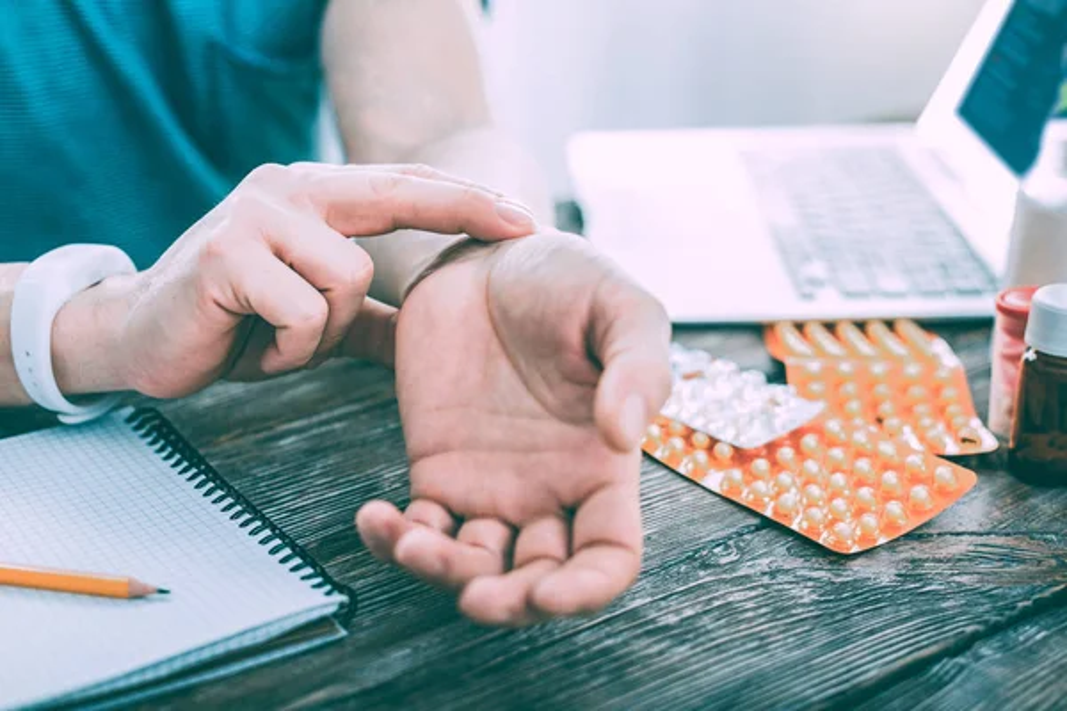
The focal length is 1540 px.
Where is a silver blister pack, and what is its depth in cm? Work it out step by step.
Position in the image: (731, 400)
Endpoints: (674, 381), (810, 420)
Span in the image = √((810 - 674)² + (420 - 381)²) = 141 px
Actual span ≈ 6.1 cm
Distance = focal length · actual span / span in the image = 1540 · 6.1 / 141 = 66.6 cm
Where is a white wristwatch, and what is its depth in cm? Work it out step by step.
Position in the image: (41, 315)
Endpoints: (43, 406), (70, 246)
Span in the image = √((70 - 43)² + (406 - 246)²) = 162 px
Actual span ≈ 6.8 cm
Distance = focal length · actual span / span in the image = 1540 · 6.8 / 162 = 64.6 cm
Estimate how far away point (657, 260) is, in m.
0.800
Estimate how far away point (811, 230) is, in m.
0.836
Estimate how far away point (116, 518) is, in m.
0.580
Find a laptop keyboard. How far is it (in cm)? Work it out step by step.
Position in the image: (863, 226)
Endpoints: (746, 164), (994, 290)
Span in the image = √((994 - 746)² + (290 - 164)²) = 278 px
Actual span ≈ 15.2 cm
Distance = focal length · actual span / span in the image = 1540 · 15.2 / 278 = 84.2 cm
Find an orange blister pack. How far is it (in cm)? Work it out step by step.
Position in the image: (820, 480)
Endpoints: (646, 452), (962, 495)
Span in the image = √((962 - 646)² + (495 - 452)²) = 319 px
Actual span ≈ 12.7 cm
Distance = focal length · actual span / span in the image = 1540 · 12.7 / 319 = 61.3 cm
